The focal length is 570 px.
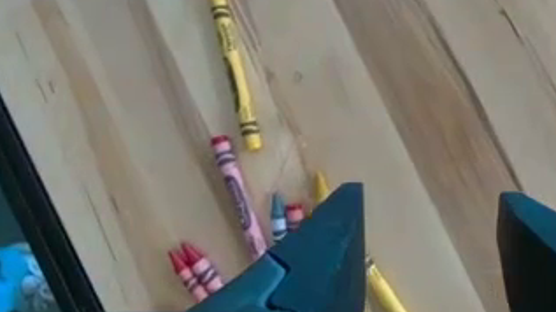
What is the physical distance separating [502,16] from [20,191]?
10.70 inches

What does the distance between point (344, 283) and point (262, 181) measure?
9.03 inches

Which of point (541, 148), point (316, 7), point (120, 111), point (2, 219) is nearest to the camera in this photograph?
point (541, 148)

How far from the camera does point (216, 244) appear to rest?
0.315 meters

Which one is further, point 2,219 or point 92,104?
point 2,219

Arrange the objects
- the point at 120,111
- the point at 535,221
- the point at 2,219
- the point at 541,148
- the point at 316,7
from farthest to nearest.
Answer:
the point at 2,219
the point at 120,111
the point at 316,7
the point at 541,148
the point at 535,221

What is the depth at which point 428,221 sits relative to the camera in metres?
0.285

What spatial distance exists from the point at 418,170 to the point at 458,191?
23 millimetres

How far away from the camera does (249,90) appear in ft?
0.994

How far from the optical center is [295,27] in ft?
0.965

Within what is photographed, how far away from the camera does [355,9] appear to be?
0.285 meters

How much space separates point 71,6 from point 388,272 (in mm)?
219

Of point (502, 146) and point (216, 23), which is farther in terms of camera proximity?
point (216, 23)

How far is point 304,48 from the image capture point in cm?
29.4

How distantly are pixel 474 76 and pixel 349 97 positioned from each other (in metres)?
0.064

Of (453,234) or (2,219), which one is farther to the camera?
(2,219)

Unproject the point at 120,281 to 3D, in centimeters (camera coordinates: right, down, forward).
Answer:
(-8.1, 6.6, 33.0)

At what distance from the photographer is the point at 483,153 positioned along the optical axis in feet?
0.902

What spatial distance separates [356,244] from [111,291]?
10.70 inches

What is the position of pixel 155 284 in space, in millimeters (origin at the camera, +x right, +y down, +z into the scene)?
(-62, 67, 325)

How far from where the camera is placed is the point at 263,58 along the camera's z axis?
0.300 metres

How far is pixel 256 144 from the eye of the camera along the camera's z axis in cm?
30.3

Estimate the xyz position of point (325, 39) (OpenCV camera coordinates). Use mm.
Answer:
(25, -60, 291)
